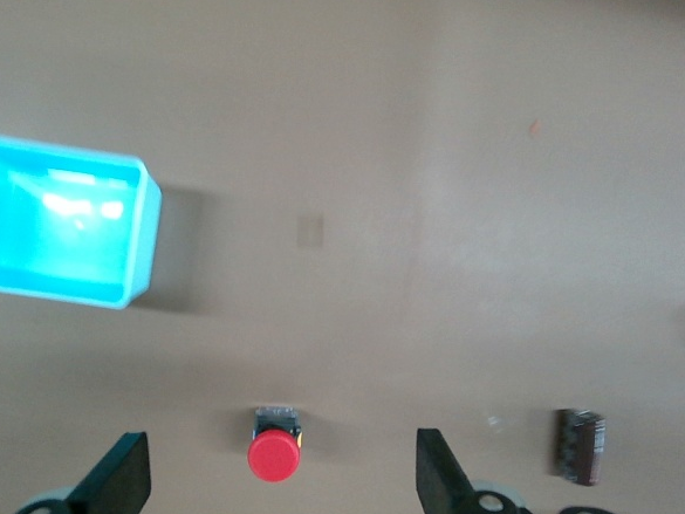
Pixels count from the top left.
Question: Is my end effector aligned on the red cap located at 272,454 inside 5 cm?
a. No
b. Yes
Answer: a.

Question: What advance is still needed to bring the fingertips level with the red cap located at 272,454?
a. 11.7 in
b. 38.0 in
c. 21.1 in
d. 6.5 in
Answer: d.

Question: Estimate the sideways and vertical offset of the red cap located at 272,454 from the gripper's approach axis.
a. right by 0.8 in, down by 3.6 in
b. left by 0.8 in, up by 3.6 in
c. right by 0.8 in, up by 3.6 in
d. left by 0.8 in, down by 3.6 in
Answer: d.

